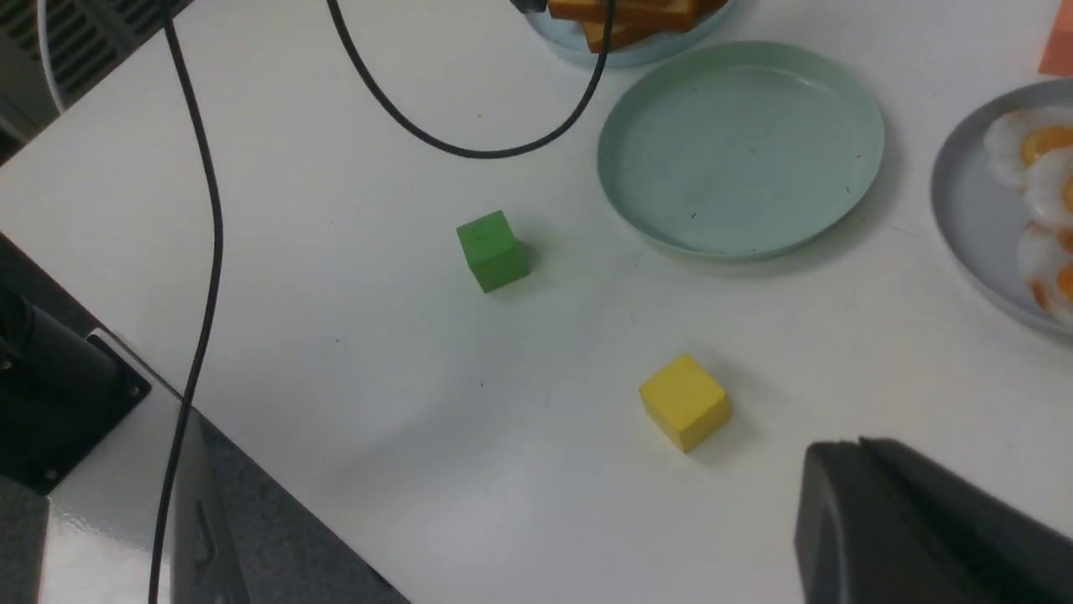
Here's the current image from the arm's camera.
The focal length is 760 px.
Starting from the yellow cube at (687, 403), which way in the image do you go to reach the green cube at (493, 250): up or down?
up
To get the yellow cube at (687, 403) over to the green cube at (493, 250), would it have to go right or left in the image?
left
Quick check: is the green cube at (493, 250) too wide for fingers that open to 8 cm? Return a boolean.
false
